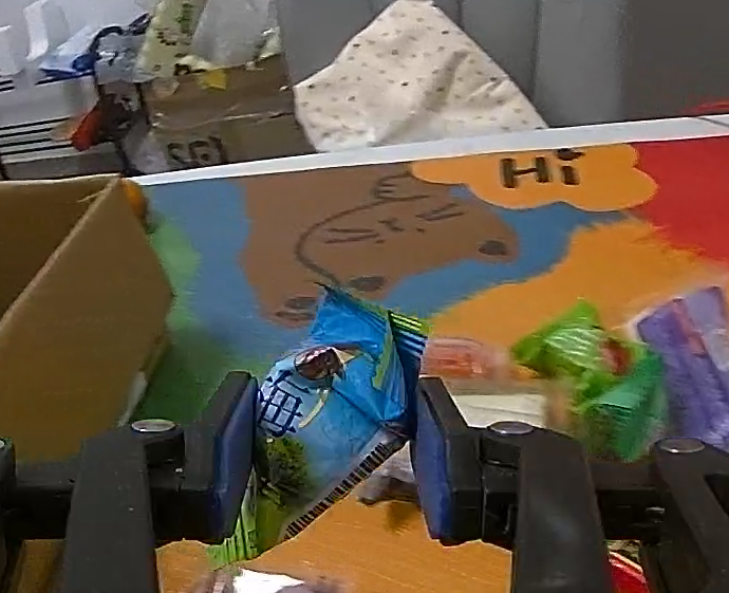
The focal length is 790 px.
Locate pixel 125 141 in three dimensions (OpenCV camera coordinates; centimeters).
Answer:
(-66.9, -42.6, 211.4)

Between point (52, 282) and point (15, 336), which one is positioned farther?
point (52, 282)

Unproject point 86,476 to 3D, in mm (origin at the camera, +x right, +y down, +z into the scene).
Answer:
(-32, 21, 87)

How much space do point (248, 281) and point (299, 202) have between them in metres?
0.089

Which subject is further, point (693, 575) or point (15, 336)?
point (15, 336)

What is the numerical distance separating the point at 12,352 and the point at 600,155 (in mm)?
392

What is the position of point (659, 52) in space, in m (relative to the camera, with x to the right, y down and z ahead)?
(0.762, -0.607, 1.859)

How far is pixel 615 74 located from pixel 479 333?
0.633 metres

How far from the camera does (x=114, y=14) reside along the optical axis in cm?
201.3

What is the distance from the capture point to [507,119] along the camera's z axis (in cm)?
98.8

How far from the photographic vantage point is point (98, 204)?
34.8 cm

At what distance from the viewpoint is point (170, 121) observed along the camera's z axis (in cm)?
180.1

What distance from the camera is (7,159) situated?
2.349m

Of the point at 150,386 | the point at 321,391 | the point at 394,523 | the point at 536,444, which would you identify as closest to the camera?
the point at 536,444

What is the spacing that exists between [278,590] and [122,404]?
13.2 centimetres

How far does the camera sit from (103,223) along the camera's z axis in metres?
0.347

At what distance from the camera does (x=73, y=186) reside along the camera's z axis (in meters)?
0.377

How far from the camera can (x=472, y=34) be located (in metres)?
1.040

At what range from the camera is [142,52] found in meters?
1.692

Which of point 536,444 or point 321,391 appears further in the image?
point 321,391

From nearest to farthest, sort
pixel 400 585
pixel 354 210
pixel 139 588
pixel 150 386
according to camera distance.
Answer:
pixel 139 588, pixel 400 585, pixel 150 386, pixel 354 210

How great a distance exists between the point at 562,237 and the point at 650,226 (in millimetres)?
52

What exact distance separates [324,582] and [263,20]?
63.02 inches
